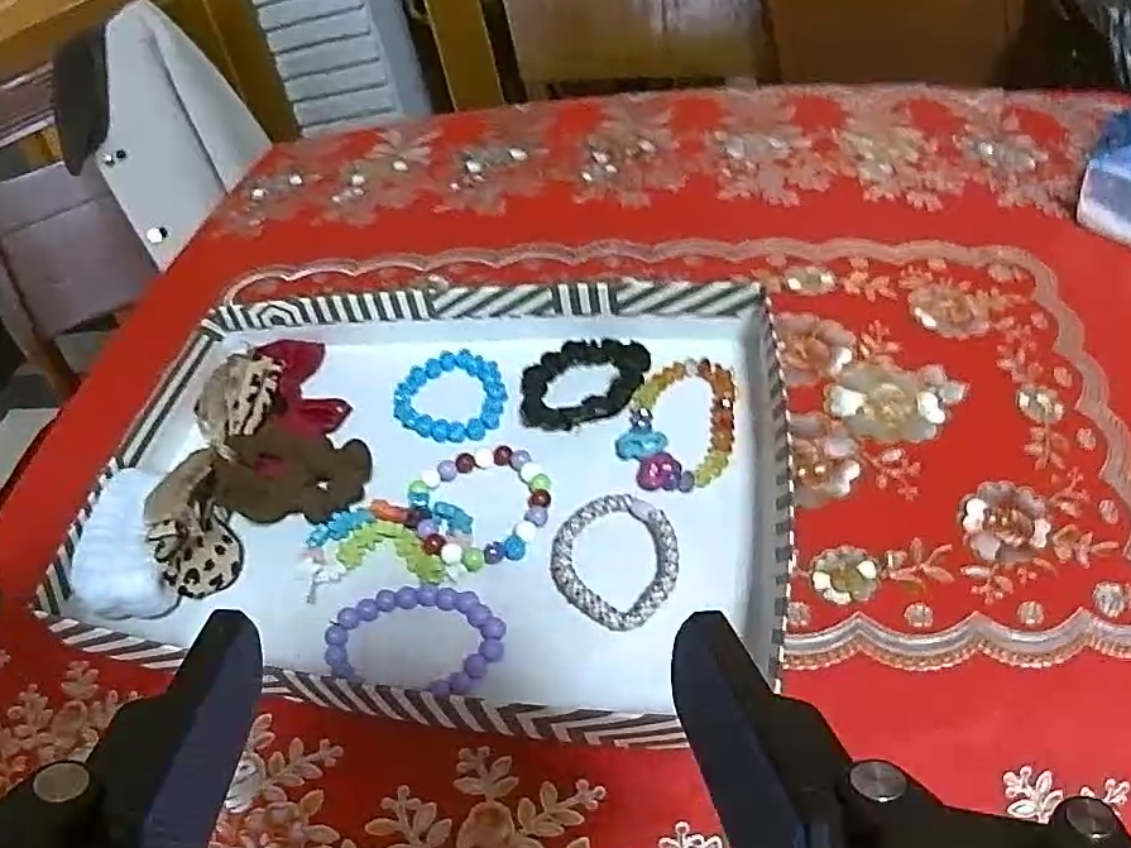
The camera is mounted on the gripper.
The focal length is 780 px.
What's the grasp width for the black scrunchie, in centimeters?
Answer: 6.1 centimetres.
Depth of the black scrunchie from the viewer, in centimeters?
Answer: 39.4 centimetres.
For this image, determine the depth of the striped tray. (in centimeters)
Answer: 41.1 centimetres.
